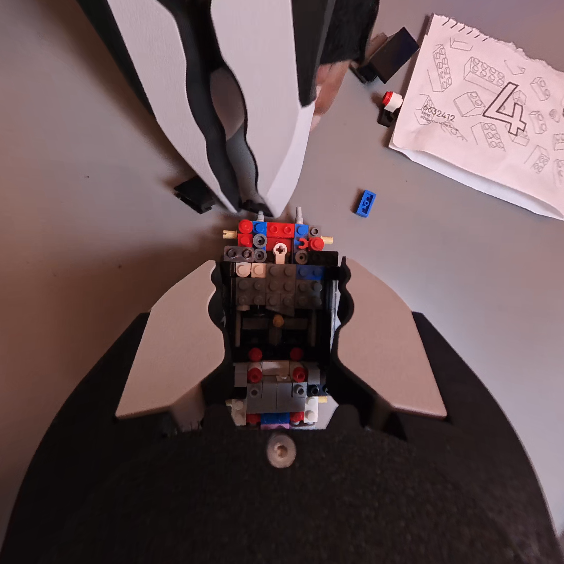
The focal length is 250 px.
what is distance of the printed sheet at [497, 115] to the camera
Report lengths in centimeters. 16.5
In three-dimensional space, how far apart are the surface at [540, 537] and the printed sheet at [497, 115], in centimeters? 22.2
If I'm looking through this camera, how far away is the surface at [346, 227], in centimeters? 16.2
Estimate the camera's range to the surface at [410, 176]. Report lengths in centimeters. 16.7
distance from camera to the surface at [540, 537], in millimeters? 43
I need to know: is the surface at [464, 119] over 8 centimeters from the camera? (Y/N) Y
